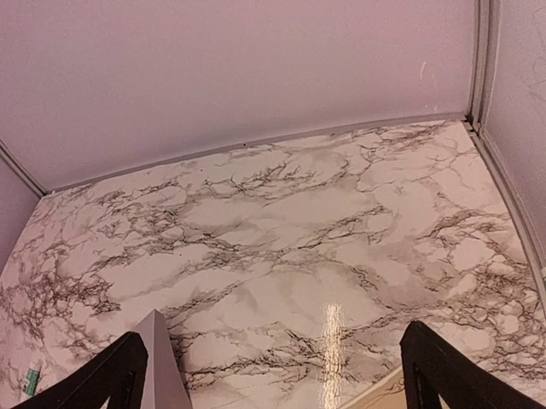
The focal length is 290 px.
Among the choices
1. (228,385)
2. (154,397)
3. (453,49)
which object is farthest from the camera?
(453,49)

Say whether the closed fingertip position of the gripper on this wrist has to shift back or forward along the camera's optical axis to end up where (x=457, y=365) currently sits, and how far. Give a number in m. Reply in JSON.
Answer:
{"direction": "back", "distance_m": 0.033}

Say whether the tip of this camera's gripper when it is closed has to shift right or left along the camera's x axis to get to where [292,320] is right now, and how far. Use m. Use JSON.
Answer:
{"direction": "right", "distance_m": 0.028}

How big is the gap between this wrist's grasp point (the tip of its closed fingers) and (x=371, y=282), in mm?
249

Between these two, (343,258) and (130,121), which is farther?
(130,121)

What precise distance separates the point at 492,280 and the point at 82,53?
0.741m

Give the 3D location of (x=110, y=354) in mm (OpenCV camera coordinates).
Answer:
(-47, 46, 72)

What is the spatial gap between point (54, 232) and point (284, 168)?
577 mm

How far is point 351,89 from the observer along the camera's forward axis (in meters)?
0.467

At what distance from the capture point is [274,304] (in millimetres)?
330

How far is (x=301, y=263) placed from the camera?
0.355 meters

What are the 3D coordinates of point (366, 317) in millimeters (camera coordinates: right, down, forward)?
(108, 123, 286)

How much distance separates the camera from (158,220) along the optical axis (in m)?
0.490

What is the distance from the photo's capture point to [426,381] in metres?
0.076

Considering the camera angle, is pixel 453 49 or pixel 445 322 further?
pixel 453 49

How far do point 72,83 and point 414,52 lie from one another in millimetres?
655

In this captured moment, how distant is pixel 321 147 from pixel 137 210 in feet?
1.173

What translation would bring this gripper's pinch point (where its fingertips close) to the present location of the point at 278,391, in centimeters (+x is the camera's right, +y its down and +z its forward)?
(1.2, 14.4, 16.8)

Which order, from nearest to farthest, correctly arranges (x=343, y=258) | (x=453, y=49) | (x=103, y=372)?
(x=103, y=372) < (x=343, y=258) < (x=453, y=49)

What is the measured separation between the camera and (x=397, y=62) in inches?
16.30

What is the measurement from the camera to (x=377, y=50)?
40.4cm

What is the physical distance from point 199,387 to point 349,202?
0.304m

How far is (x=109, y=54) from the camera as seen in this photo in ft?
1.460

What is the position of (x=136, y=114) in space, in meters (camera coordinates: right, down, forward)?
(-0.267, -0.182, 0.549)

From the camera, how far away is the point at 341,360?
10.40 inches

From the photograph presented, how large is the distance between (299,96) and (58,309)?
23.11 inches

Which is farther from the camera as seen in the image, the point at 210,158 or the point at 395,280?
the point at 210,158
